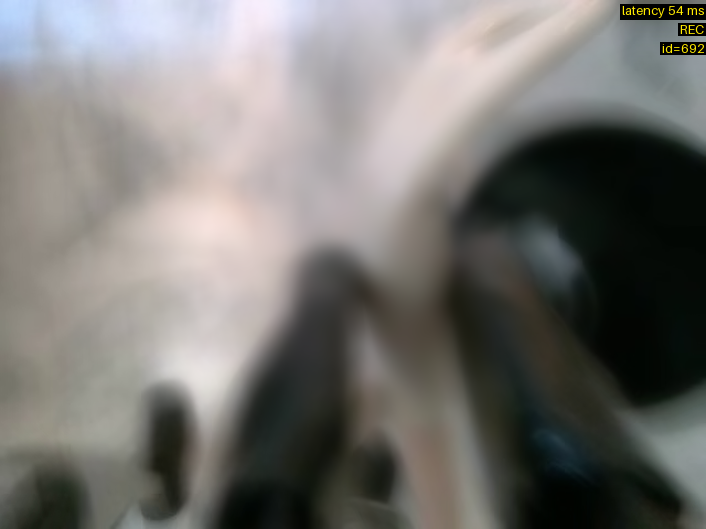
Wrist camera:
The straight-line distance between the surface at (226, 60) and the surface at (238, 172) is 0.207 m.
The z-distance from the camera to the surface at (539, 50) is 0.069 m.
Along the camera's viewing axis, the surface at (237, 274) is 0.699 m out.
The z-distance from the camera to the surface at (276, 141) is 0.725 m.
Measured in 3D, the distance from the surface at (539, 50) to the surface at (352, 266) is 0.050 m.
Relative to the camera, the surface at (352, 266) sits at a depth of 0.090 m.
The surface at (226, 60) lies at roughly 0.757 m from the camera.
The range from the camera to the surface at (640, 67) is 0.691 m.
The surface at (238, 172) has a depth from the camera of 0.724 m.
